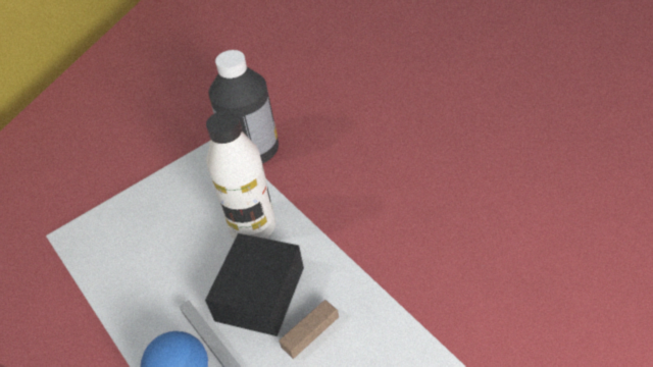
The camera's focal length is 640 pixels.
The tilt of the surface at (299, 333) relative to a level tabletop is 1°.
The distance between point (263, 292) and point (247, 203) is 9.1 cm.
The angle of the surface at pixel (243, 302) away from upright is 89°.
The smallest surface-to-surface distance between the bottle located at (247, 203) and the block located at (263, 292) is 1.5 cm.
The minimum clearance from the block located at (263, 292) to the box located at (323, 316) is 1.1 cm.
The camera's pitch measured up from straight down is 42°.
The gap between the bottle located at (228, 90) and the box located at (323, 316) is 20.8 cm.
